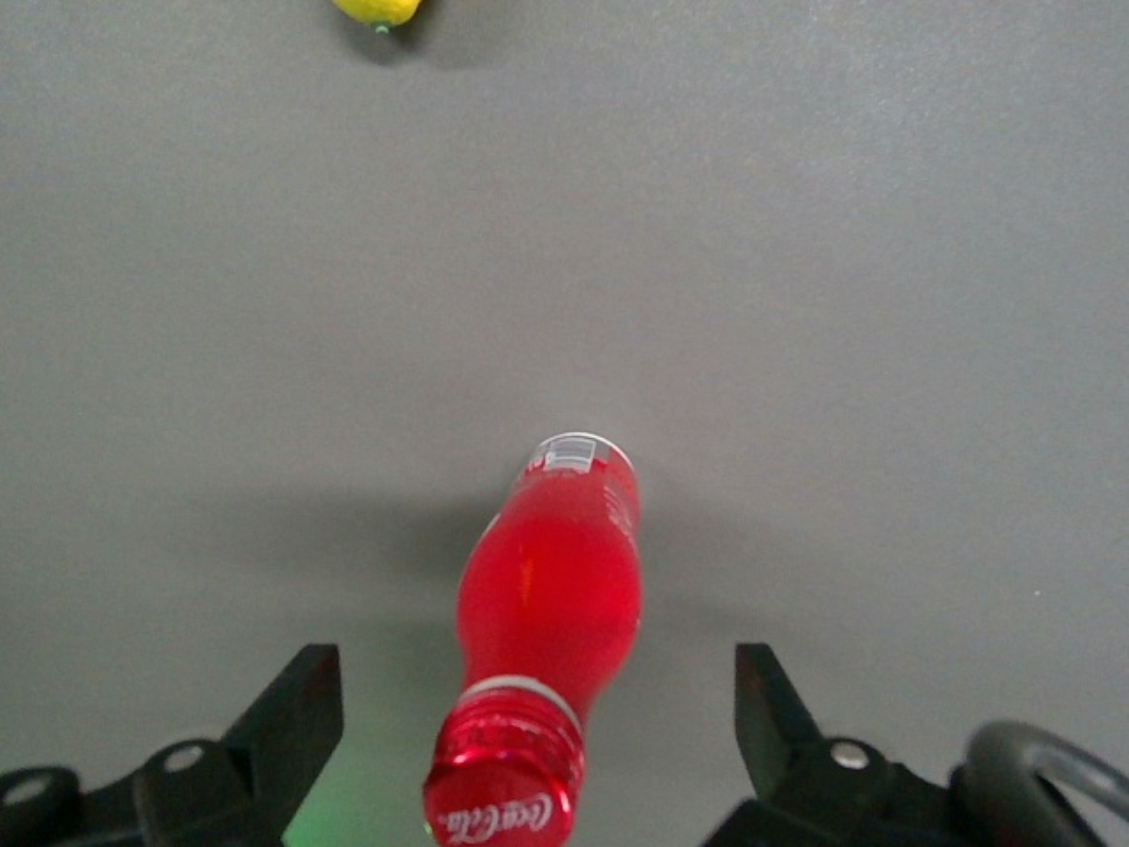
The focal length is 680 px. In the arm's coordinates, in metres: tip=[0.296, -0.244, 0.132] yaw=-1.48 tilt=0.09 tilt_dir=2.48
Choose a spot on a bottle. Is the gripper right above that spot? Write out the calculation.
Bottle: pixel (549, 609)
Where the gripper would land: (529, 658)
Offset right in the picture ≈ 0.004 m
Offset up in the picture ≈ 0.006 m
Picture right, in the arm's axes = (cos(yaw), sin(yaw)) = (cos(-1.48), sin(-1.48)) = (0.091, -0.996)
Picture up, in the arm's axes = (-sin(yaw), cos(yaw)) = (0.996, 0.091)
Move = offset right · picture right + offset up · picture up = 0.004 · (0.091, -0.996) + 0.006 · (0.996, 0.091) = (0.006, -0.003) m
Target = tip + move = (0.296, -0.244) + (0.006, -0.003) = (0.302, -0.247) m
Distance to move = √(0.006² + (-0.003)²) = 0.007 m
Lined up (within 0.02 m)? 0.007 < 0.02, so yes
